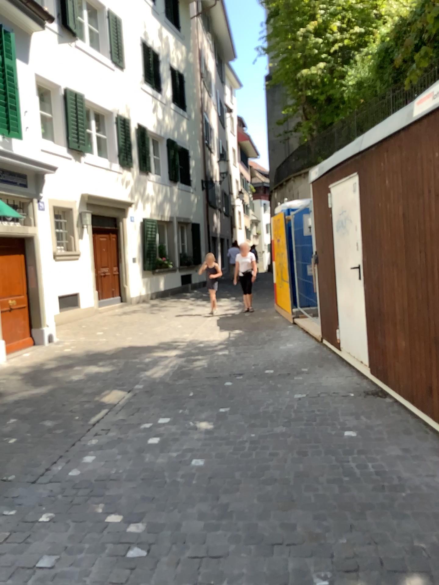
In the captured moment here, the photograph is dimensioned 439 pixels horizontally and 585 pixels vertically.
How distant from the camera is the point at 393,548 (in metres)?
2.35

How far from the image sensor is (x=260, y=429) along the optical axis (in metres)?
3.97

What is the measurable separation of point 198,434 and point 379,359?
6.12 feet

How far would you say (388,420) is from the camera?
3.93m

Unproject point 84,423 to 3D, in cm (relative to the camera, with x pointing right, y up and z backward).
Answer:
(-127, -124, -448)

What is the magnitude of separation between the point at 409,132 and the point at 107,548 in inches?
133

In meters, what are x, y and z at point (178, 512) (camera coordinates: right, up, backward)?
(-0.25, -1.30, -2.82)

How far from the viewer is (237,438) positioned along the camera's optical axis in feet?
12.5

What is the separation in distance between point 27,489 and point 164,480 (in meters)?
0.95

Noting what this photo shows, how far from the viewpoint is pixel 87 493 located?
3152 mm

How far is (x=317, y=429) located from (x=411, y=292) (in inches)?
51.8

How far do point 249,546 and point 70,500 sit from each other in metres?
1.27

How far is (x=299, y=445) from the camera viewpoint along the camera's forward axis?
11.8ft

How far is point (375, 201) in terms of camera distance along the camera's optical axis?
4344mm

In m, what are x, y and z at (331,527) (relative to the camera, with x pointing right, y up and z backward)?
(0.59, -1.26, -2.55)

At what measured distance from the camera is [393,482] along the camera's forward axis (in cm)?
296

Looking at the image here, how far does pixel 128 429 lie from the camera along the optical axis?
423cm
